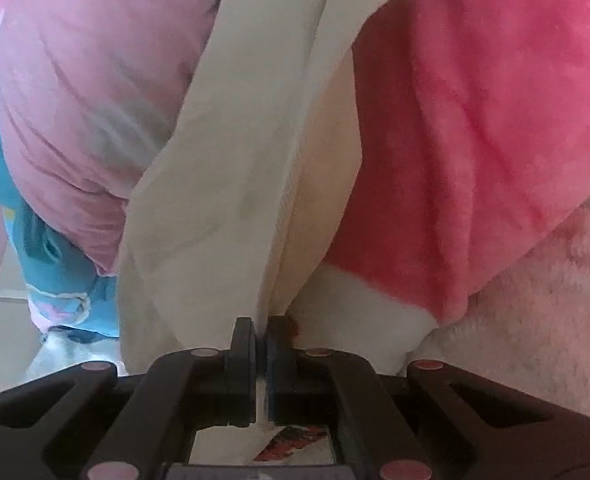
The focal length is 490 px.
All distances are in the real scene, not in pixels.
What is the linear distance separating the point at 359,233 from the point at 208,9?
1.298 ft

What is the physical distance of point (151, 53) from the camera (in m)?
0.489

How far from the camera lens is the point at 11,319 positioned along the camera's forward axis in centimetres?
141.1

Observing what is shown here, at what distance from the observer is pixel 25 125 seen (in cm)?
54.4

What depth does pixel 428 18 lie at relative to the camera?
0.440 ft

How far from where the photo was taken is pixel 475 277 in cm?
18.0

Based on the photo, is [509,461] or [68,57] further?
[68,57]

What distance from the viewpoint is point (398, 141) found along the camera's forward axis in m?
0.156

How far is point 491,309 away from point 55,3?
484mm

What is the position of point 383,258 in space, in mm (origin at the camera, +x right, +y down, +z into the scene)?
(32, 7, 179)

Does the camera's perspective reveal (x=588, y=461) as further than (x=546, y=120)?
No

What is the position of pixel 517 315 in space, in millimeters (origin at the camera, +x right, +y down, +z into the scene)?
(97, 33, 206)

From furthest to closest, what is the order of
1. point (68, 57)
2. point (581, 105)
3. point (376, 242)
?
point (68, 57) > point (376, 242) > point (581, 105)

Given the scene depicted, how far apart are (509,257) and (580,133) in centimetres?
5.9

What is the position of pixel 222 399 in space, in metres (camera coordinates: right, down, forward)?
(-0.014, 0.032, 0.097)

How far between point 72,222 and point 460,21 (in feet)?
2.058

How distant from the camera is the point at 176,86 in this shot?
1.748 feet

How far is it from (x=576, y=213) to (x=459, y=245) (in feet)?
0.331

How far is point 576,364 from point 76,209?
619mm

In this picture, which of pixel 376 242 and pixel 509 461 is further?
pixel 376 242

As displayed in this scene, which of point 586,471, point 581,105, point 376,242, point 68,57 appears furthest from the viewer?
point 68,57

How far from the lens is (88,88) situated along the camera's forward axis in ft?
1.647

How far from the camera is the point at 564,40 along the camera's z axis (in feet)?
0.382
